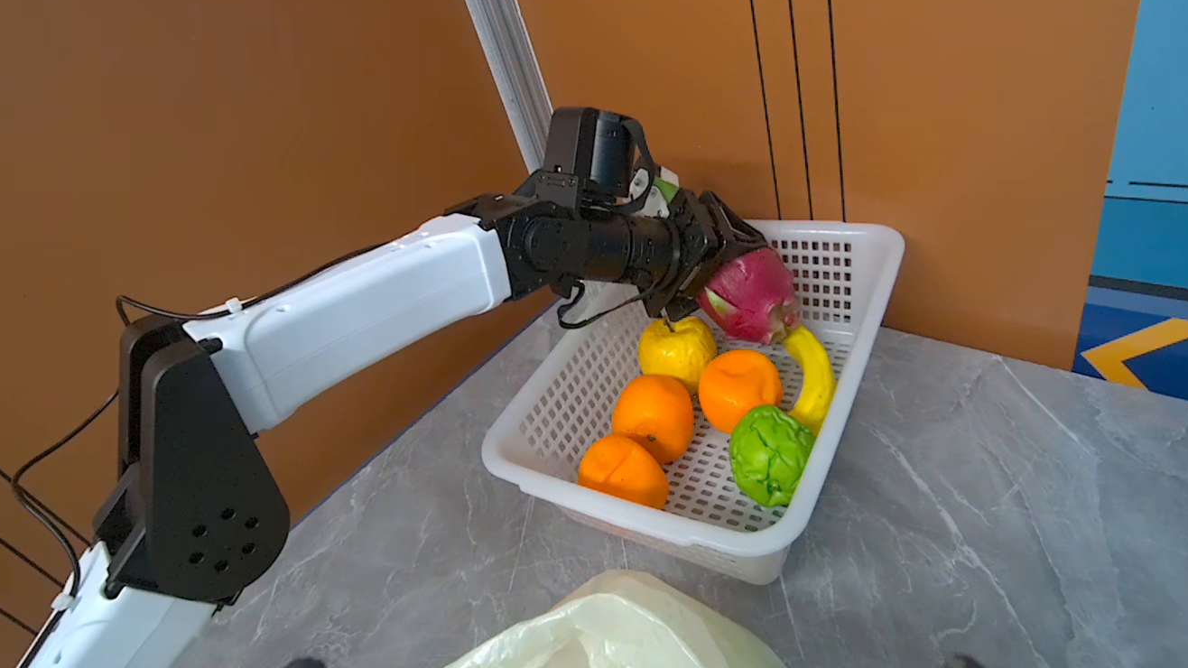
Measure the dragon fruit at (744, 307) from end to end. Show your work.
Physical span ≈ 8.3 cm
Edge pixels: (717, 325), (791, 277)
Apparent span = √((791 − 717)² + (325 − 277)²) = 88 px
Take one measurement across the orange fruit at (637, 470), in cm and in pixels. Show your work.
Physical span ≈ 6.8 cm
Edge pixels: (585, 455), (666, 479)
Apparent span = √((666 − 585)² + (479 − 455)²) = 84 px
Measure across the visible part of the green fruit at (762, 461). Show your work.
Physical span ≈ 6.5 cm
Edge pixels: (749, 495), (784, 412)
Apparent span = √((784 − 749)² + (495 − 412)²) = 90 px
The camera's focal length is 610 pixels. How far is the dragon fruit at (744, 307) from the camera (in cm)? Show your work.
Distance = focal length × physical span ÷ apparent span = 610 × 8.3 ÷ 88 = 57.5 cm
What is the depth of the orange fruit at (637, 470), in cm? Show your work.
Distance = focal length × physical span ÷ apparent span = 610 × 6.8 ÷ 84 = 49.4 cm
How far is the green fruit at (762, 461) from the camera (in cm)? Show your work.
Distance = focal length × physical span ÷ apparent span = 610 × 6.5 ÷ 90 = 44.1 cm
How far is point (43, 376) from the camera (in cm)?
52.4
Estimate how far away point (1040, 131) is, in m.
0.456
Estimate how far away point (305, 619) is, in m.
0.545
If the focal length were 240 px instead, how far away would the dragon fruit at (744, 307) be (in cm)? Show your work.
Distance = focal length × physical span ÷ apparent span = 240 × 8.3 ÷ 88 = 22.6 cm
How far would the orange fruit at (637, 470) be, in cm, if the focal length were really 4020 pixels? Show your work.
Distance = focal length × physical span ÷ apparent span = 4020 × 6.8 ÷ 84 = 325.4 cm
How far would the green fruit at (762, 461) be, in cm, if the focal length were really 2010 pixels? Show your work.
Distance = focal length × physical span ÷ apparent span = 2010 × 6.5 ÷ 90 = 145.2 cm
